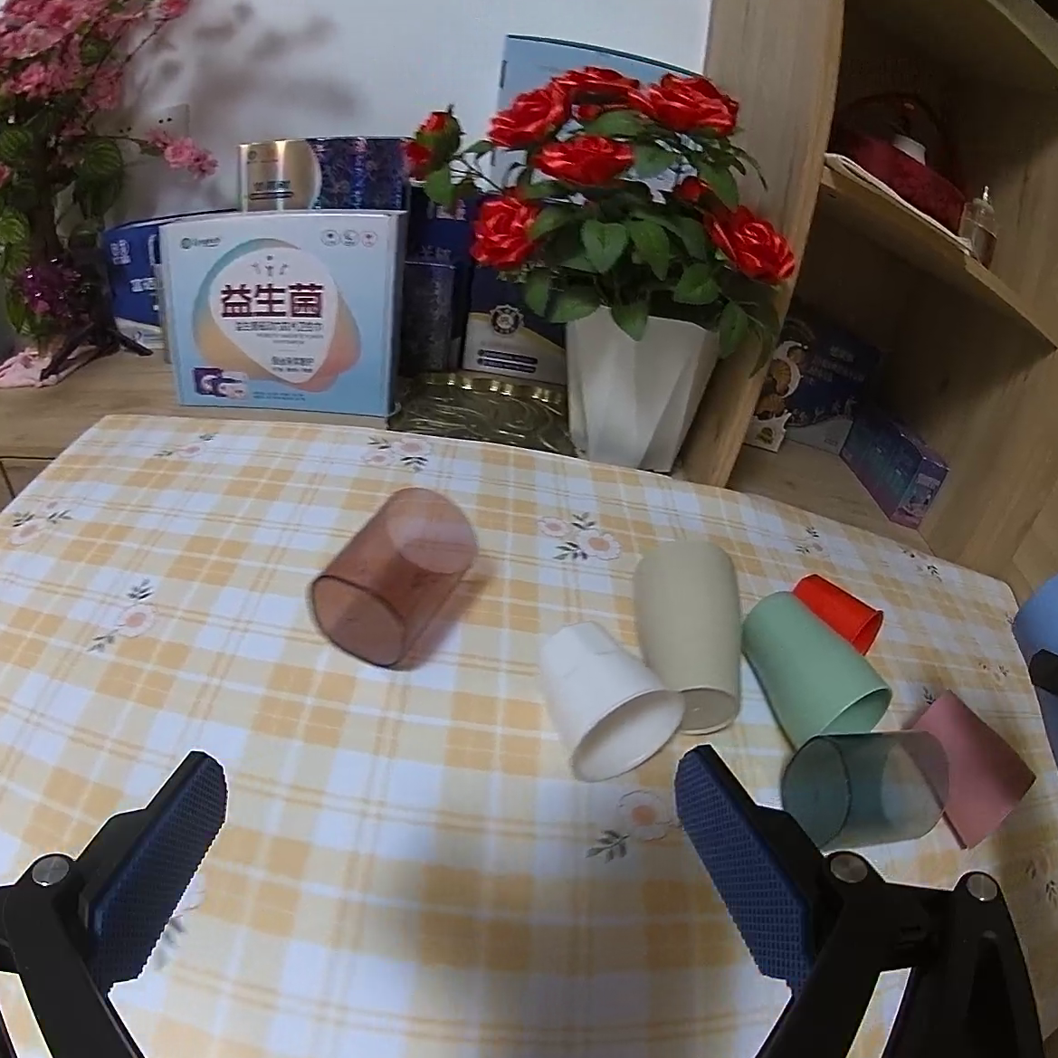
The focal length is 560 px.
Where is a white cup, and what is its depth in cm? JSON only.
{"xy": [610, 702], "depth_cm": 24.9}
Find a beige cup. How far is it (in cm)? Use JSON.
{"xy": [691, 634], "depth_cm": 29.4}
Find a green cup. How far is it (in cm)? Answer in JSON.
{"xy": [814, 671], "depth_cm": 27.9}
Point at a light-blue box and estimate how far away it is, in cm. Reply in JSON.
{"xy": [284, 322], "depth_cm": 55.2}
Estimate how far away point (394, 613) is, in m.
0.29
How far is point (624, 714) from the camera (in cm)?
27.8
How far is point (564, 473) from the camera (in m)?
0.52
